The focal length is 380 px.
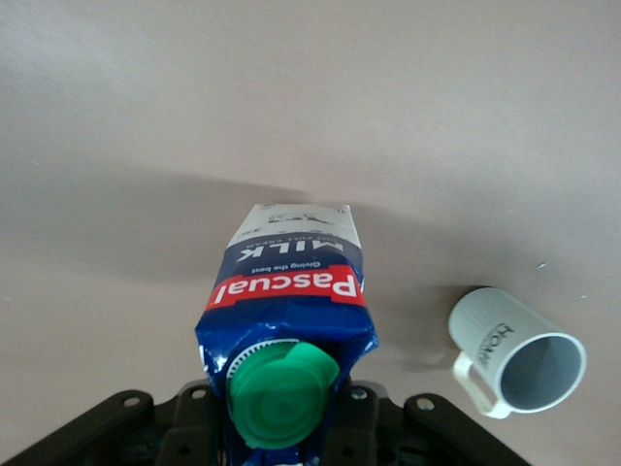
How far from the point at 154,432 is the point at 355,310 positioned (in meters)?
0.069

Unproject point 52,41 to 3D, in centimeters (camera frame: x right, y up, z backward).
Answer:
(-19.8, 14.9, -28.3)

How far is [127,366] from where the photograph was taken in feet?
1.236

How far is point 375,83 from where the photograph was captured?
322 mm

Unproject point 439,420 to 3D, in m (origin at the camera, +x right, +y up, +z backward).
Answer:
(0.034, -0.050, -0.102)

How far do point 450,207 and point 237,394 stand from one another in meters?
0.312

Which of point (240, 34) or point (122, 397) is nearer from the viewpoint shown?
point (122, 397)

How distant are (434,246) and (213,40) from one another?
272 millimetres

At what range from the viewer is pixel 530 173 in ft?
1.201

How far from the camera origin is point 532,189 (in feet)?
1.220

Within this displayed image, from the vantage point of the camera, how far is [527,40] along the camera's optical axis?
0.327m

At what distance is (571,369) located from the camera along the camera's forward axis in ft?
1.072

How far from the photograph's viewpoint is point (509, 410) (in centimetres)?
34.2

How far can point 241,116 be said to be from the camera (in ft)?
1.041

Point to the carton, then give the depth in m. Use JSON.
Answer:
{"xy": [290, 301], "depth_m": 0.124}

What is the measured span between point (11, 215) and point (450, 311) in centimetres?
42.7

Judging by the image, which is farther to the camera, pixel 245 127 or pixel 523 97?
pixel 523 97

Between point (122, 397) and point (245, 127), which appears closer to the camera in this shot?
point (122, 397)
